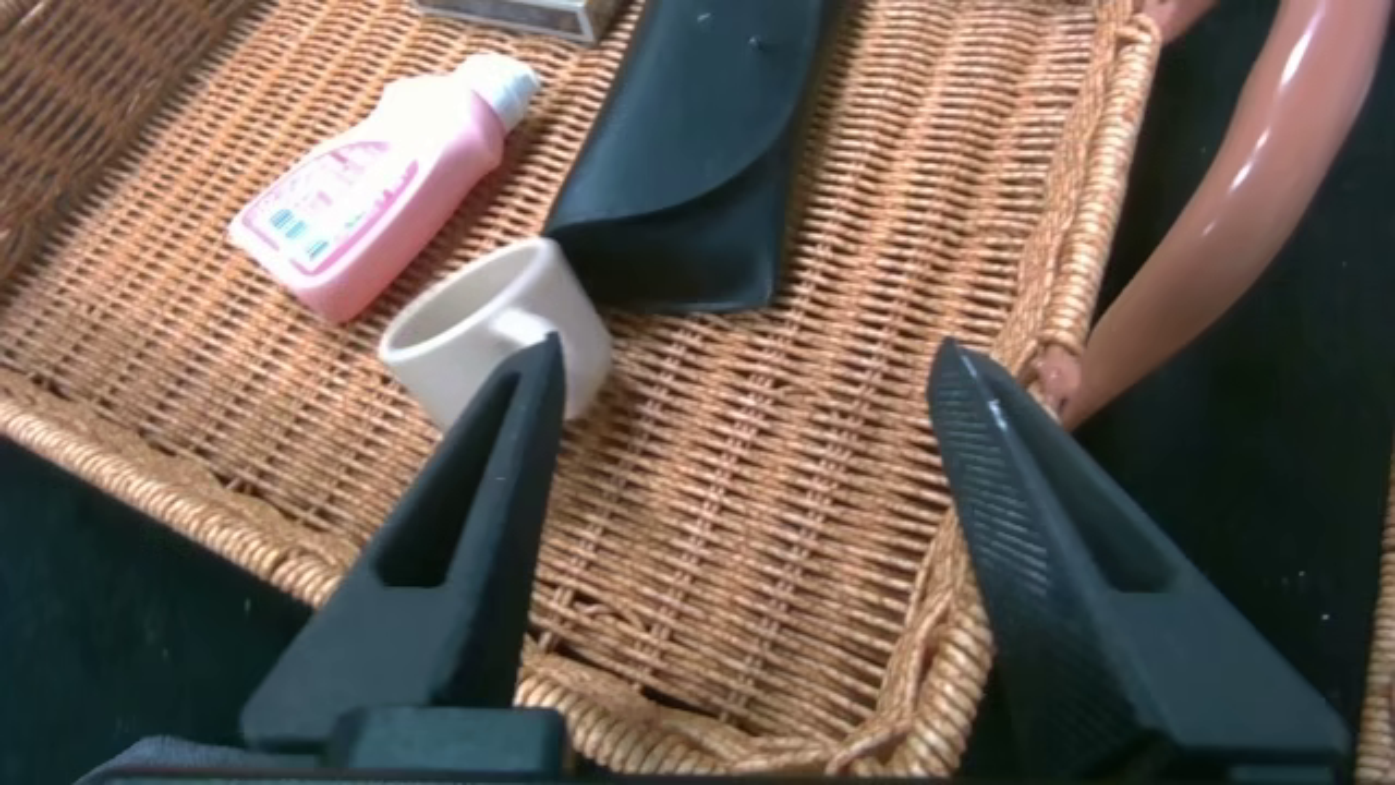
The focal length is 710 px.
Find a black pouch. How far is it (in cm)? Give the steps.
Location: (698, 131)
Opposite edges: (594, 129), (789, 167)
Size in pixels = √((789 − 594)² + (167 − 129)²) = 199 px
Physical size ≈ 6.1 cm
Depth = focal length × physical size ÷ size in pixels = 710 × 6.1 ÷ 199 = 21.8 cm
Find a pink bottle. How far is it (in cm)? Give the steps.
Location: (373, 186)
Opposite edges: (280, 282), (505, 57)
Size in pixels = √((505 − 280)² + (282 − 57)²) = 318 px
Physical size ≈ 11.4 cm
Depth = focal length × physical size ÷ size in pixels = 710 × 11.4 ÷ 318 = 25.5 cm
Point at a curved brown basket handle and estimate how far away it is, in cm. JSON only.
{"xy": [1221, 197], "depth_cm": 10.1}
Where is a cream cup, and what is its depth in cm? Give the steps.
Location: (491, 328)
Opposite edges: (418, 401), (589, 301)
Size in pixels = √((589 − 418)² + (401 − 301)²) = 198 px
Physical size ≈ 5.5 cm
Depth = focal length × physical size ÷ size in pixels = 710 × 5.5 ÷ 198 = 19.7 cm
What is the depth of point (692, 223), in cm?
20.9
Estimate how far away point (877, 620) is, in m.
0.183
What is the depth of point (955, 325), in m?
0.213
